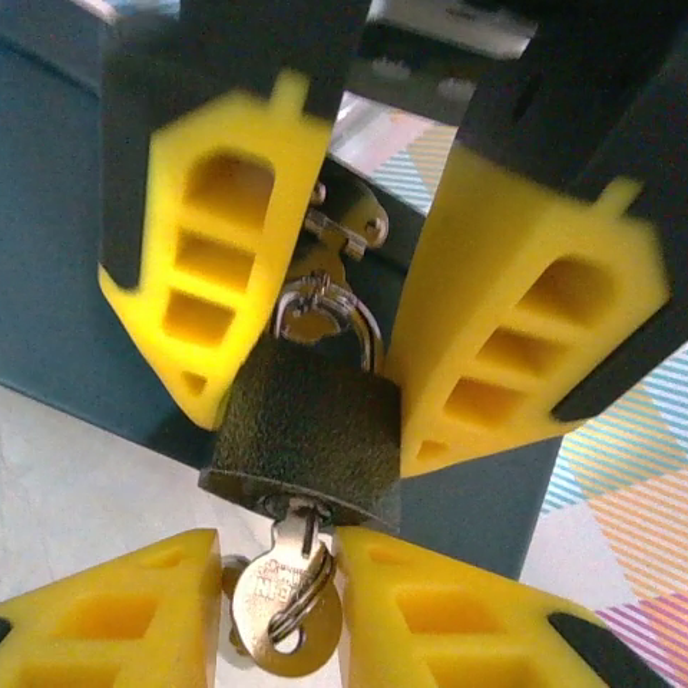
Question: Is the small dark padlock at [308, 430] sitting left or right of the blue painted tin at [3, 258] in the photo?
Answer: Right

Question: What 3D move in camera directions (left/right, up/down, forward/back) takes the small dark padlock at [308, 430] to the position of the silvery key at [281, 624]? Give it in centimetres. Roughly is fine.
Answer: 0 centimeters left / 3 centimeters down / 0 centimeters back

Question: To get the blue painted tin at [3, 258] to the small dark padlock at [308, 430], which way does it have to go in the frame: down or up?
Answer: Down

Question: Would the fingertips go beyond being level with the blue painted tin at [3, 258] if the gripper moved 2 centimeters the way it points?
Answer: No

